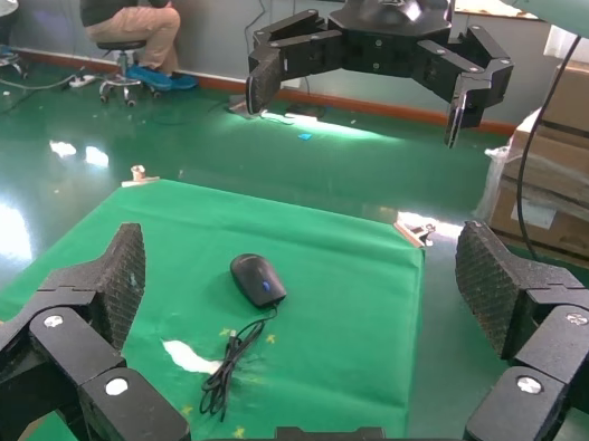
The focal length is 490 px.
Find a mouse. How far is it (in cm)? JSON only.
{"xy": [258, 283], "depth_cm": 78.7}
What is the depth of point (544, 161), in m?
2.104
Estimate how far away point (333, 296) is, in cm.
80.1
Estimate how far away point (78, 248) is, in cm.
87.9
